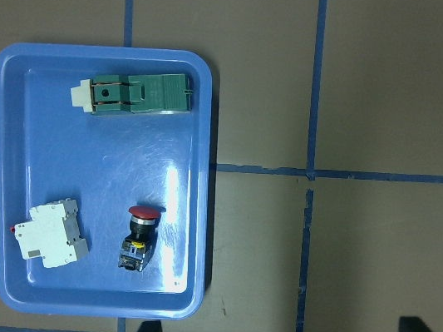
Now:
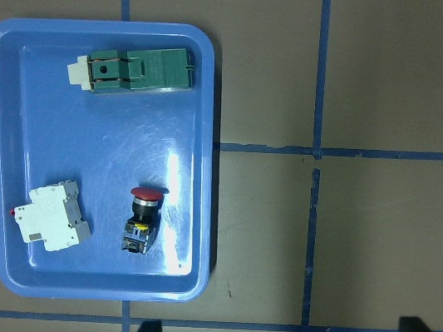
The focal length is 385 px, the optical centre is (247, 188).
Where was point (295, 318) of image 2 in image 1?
out of view
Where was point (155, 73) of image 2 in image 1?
[154, 97]
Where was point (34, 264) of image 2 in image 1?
[32, 280]
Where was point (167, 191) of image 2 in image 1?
[164, 210]
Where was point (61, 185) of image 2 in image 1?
[60, 203]
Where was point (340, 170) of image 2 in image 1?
[333, 191]
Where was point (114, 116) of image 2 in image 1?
[114, 137]
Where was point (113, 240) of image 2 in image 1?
[110, 257]
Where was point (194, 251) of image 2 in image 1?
[190, 269]
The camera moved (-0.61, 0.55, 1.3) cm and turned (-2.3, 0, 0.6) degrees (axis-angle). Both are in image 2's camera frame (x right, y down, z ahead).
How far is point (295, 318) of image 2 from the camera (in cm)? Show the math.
In image 1: out of view, so can't triangulate
Depth by eye ~ 51.5 cm
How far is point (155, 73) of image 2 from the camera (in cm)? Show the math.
In image 1: (154, 97)
Lens distortion: small
With the camera's turn undone = (154, 97) rotated by (2.3, 0, -0.6) degrees = (152, 82)
Shift in y = 82 - 73 = 9 px, too small to triangulate
Depth by eye ~ 44.0 cm
